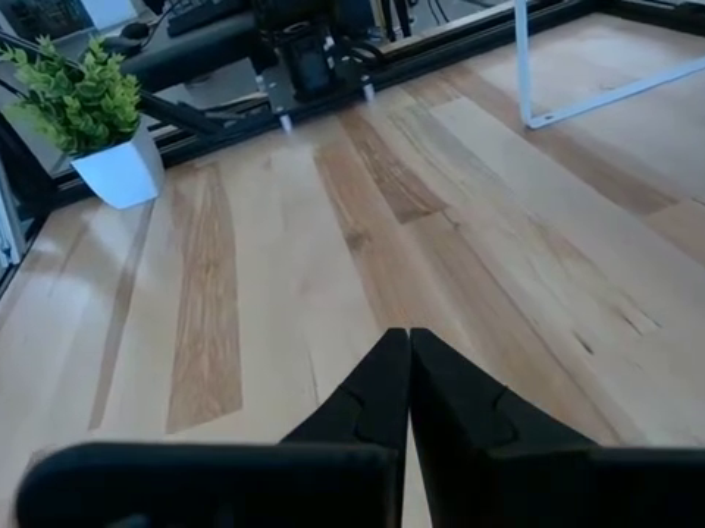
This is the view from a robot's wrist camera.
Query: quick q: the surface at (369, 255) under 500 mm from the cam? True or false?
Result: True
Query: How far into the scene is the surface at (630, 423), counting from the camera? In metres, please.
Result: Close to 0.199 m.
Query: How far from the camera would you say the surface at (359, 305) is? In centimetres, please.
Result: Its depth is about 30.4 cm.
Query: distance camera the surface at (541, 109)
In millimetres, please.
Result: The surface at (541, 109) sits about 439 mm away.
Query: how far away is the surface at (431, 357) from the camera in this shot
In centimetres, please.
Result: 8.8 cm.
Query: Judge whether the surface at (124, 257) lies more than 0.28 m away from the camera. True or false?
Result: True
